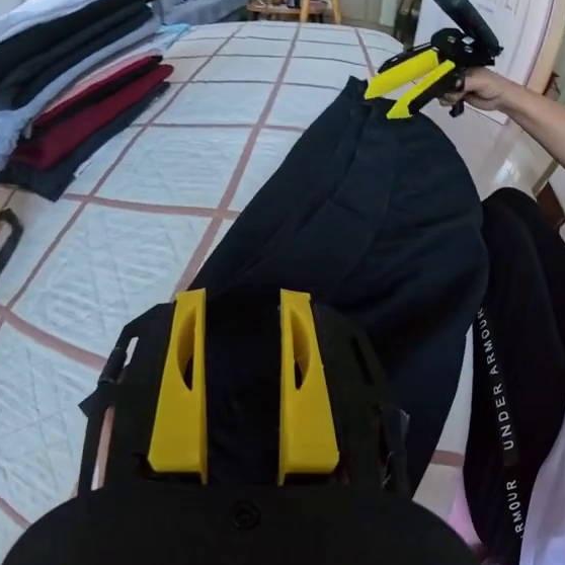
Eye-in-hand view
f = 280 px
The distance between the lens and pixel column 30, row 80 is 191 millimetres.
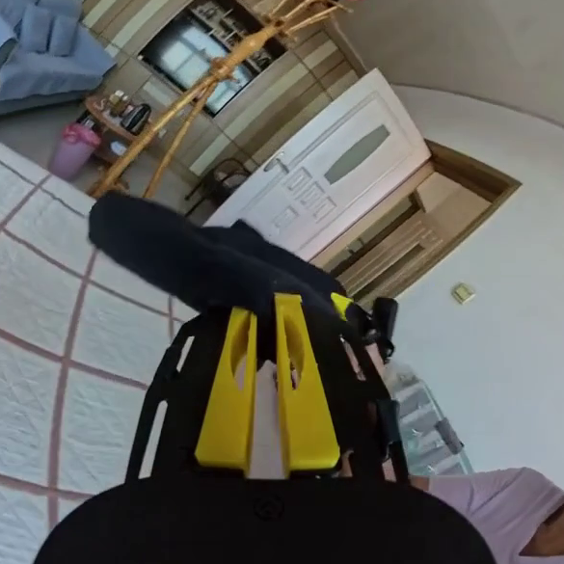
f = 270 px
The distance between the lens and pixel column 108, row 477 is 231 millimetres.
